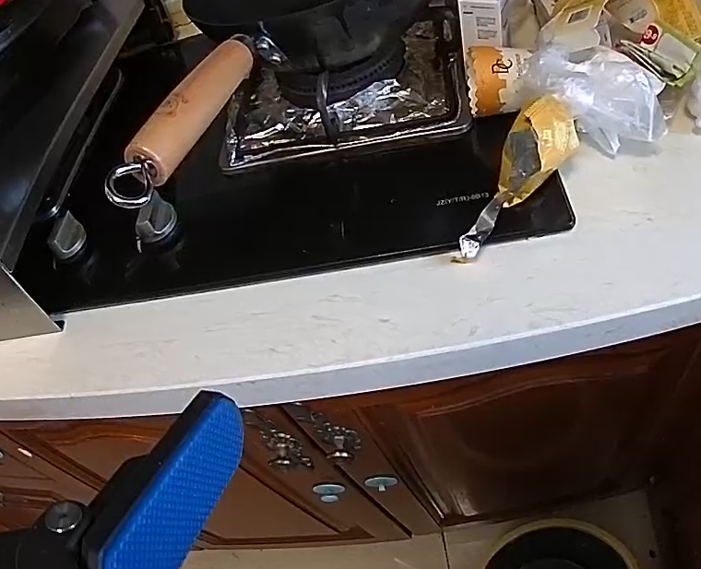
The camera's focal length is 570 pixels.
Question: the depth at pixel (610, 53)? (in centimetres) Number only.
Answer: 37.5

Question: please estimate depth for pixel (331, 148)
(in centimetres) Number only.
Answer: 44.7

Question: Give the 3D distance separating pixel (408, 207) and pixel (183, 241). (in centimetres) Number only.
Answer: 17.7

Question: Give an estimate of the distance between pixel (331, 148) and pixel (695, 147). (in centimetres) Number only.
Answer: 29.2

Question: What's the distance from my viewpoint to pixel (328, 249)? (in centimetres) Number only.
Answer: 39.3

